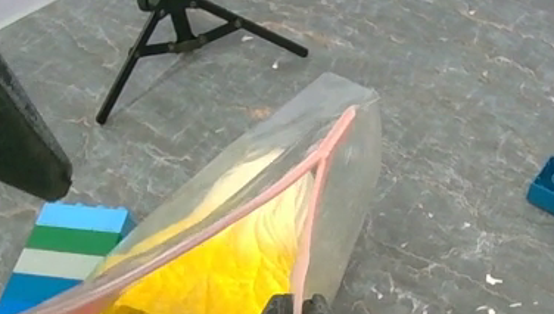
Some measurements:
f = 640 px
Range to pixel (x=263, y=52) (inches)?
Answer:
Depth: 23.0 in.
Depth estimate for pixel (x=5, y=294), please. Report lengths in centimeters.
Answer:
Approximately 40.9 cm.
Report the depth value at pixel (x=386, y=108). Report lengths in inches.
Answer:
20.6 in, roughly.
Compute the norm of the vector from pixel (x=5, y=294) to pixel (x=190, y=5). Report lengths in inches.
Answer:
The distance is about 10.8 in.
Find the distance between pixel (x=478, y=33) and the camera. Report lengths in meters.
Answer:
Depth: 0.568 m.
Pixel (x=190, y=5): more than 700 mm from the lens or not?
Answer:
no
